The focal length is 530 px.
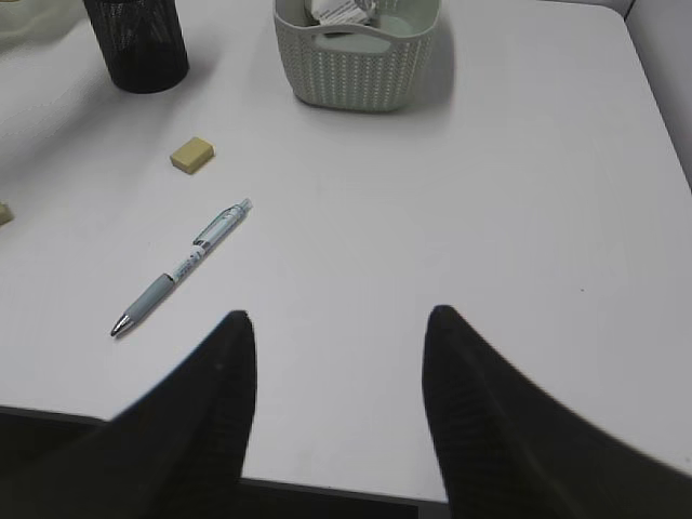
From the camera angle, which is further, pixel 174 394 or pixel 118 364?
pixel 118 364

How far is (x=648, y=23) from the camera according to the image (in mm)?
610

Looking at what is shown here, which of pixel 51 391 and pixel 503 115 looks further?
pixel 503 115

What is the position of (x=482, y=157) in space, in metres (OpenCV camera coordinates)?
(0.122, -0.075, 0.484)

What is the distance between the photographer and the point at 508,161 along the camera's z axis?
1.582 feet

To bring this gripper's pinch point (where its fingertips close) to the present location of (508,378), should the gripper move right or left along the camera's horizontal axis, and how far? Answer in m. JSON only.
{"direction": "right", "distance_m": 0.028}

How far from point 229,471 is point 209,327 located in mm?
285

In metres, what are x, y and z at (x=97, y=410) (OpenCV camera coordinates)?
(-0.156, 0.107, 0.334)

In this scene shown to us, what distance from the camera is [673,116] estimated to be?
541 mm

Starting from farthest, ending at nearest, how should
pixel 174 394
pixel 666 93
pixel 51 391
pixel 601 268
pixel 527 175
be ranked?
pixel 666 93 > pixel 527 175 > pixel 601 268 > pixel 51 391 > pixel 174 394

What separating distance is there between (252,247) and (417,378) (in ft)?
0.527

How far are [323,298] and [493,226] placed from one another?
15.5cm

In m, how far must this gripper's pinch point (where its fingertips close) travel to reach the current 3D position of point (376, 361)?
0.246

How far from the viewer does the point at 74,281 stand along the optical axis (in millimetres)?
390

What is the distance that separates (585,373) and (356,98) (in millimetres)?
302

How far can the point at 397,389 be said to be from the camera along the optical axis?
34.8 cm

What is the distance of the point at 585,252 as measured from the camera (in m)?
0.422

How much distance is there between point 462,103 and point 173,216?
0.298 metres

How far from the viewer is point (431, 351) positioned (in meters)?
0.112

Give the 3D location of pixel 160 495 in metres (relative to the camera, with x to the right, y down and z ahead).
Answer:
(-0.021, 0.029, 0.061)

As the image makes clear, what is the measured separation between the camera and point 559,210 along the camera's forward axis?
44.8cm

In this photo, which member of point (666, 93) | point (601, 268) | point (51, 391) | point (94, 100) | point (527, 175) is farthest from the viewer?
point (666, 93)

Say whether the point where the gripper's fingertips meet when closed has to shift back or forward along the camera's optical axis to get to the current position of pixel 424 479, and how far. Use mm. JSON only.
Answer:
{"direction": "forward", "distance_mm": 195}

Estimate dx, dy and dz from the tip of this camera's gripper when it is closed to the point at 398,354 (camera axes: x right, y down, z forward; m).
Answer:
(0.035, 0.053, 0.242)

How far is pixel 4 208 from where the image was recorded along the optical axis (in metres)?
0.417

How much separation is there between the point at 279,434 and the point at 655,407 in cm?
24.3

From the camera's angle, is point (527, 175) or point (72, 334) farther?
point (527, 175)
